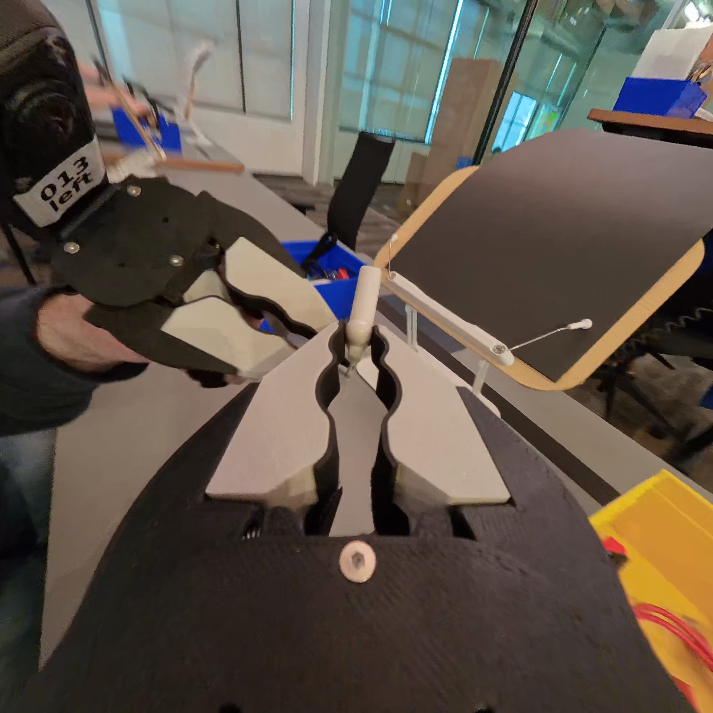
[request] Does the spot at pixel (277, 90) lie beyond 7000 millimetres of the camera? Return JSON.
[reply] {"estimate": false}
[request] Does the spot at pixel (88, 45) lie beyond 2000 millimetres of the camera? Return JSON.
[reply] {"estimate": true}
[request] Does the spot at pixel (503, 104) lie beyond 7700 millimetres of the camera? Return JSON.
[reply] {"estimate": false}
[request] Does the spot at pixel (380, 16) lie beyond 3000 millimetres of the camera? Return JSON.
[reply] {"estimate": true}
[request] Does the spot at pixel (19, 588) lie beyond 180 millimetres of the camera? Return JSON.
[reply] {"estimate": true}
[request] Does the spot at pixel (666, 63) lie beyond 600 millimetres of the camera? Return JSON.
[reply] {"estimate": true}
